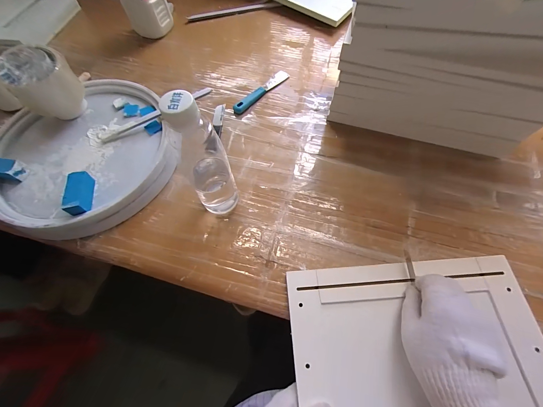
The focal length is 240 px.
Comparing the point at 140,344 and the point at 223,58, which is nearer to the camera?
the point at 223,58

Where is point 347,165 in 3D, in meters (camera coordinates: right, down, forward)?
(0.128, -0.064, 0.411)

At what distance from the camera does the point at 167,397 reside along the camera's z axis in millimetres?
1089

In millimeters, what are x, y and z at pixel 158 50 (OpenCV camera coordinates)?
(-260, -352, 563)

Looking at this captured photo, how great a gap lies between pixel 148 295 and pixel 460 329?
1.285 m

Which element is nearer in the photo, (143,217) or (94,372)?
(143,217)

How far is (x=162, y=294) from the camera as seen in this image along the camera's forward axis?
1.217 metres

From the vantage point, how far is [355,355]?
0.280 meters

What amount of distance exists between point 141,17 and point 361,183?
59.0 cm

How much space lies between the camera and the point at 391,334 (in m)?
0.287

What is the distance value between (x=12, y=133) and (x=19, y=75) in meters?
0.100

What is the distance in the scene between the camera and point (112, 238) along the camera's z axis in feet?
1.165

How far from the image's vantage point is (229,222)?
0.368m

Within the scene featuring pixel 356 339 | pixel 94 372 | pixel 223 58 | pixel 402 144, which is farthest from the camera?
pixel 94 372

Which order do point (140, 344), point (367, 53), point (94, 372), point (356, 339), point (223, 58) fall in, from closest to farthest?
1. point (356, 339)
2. point (367, 53)
3. point (223, 58)
4. point (94, 372)
5. point (140, 344)

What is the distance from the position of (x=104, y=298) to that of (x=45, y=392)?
0.340 metres

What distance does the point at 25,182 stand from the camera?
37.2cm

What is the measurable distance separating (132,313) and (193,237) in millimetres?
1073

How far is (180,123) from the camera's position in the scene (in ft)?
0.710

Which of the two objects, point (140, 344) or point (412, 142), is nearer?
point (412, 142)

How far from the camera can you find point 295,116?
0.458 meters

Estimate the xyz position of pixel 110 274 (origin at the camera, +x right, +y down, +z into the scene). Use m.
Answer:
(-0.710, 0.315, 1.081)

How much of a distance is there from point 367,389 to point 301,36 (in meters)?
0.665
